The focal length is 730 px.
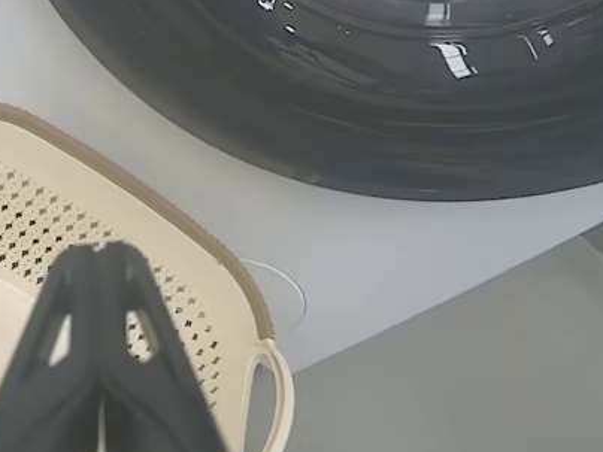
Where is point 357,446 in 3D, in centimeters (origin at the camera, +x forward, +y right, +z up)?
(76.6, 4.7, -21.0)

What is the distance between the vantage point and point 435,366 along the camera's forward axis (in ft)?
3.107

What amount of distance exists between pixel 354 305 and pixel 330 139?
8.83 inches

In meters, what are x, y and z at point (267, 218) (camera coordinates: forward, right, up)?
(0.568, -0.026, 0.005)

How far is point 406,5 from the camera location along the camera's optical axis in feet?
1.423

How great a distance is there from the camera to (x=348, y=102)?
438mm

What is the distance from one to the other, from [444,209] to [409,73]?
0.498ft

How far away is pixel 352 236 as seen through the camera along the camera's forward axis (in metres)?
0.581

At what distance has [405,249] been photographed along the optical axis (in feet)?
1.947

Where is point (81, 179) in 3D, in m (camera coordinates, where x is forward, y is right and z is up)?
(0.507, -0.155, 0.031)

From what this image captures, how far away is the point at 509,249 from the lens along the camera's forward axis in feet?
1.923

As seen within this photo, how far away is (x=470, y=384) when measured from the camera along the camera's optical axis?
3.216 feet

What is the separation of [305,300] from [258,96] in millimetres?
251

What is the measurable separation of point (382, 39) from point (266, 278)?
0.833 ft

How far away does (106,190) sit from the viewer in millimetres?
516

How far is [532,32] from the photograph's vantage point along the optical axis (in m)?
0.424
